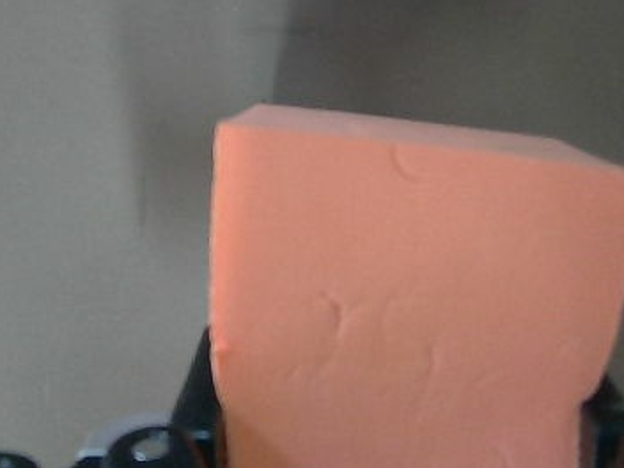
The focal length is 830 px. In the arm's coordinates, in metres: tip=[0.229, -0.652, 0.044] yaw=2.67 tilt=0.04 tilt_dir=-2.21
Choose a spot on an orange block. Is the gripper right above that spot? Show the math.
Orange block: at (419, 286)
Going straight down, the gripper lands at: (390, 365)
Offset right in the picture ≈ 0.002 m
Offset up in the picture ≈ 0.026 m
Picture right, in the arm's axes = (cos(yaw), sin(yaw)) = (cos(2.67), sin(2.67)) = (-0.891, 0.454)
Picture up, in the arm's axes = (-sin(yaw), cos(yaw)) = (-0.454, -0.891)
Move = offset right * picture right + offset up * picture up = 0.002 * (-0.891, 0.454) + 0.026 * (-0.454, -0.891) = (-0.014, -0.022) m
Goal = tip + move = (0.229, -0.652) + (-0.014, -0.022) = (0.215, -0.674) m
Distance to move = sqrt((-0.014)^2 + (-0.022)^2) = 0.026 m
Lined up (within 0.02 m)? 0.026 >= 0.02, so no
